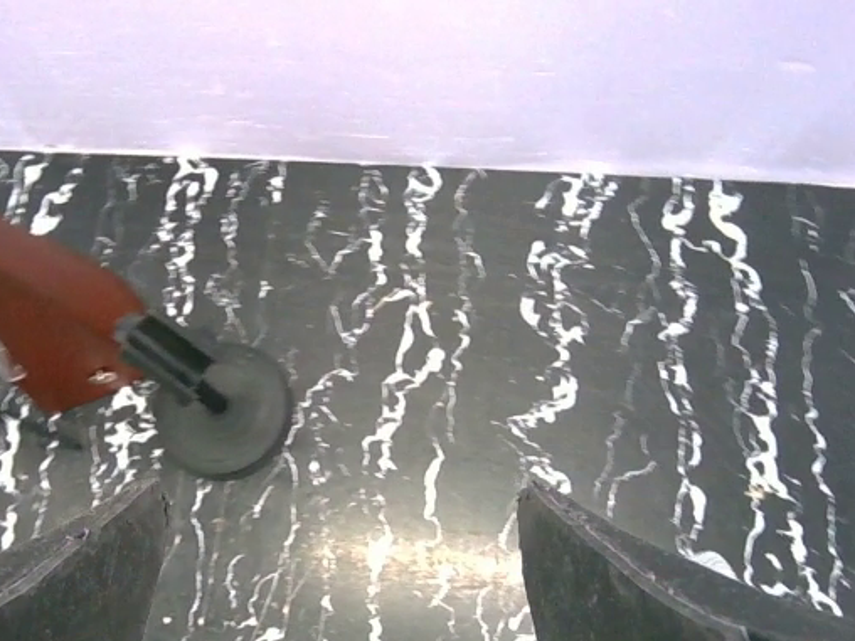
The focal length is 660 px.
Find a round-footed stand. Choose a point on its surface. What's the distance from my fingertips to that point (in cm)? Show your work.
Where the fingertips would meet: pixel (339, 498), depth ≈ 14.9 cm
Round-footed stand: pixel (231, 444), depth ≈ 52.2 cm
Ahead = object depth - fingertip depth = 52.2 - 14.9 = 37.3 cm
Right of the fingertips ≈ -8.9 cm
Down from the fingertips ≈ 0.7 cm
Distance = √(ahead² + right² + down²) = √(37.3² + (-8.9)² + 0.7²) = 38.4 cm
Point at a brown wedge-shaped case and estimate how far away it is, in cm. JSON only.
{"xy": [44, 298], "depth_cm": 43.9}
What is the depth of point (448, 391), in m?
0.535
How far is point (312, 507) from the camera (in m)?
0.519
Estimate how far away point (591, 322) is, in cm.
54.0
